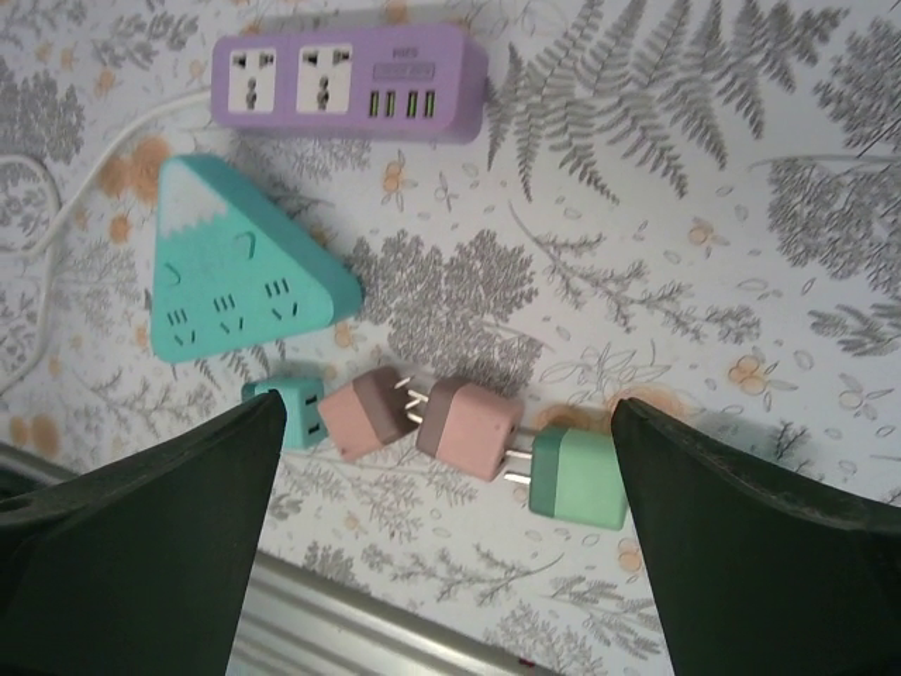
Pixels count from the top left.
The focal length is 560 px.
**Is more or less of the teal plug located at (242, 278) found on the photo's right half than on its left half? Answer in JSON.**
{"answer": "less"}

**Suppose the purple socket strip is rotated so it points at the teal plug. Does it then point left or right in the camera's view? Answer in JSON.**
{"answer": "left"}

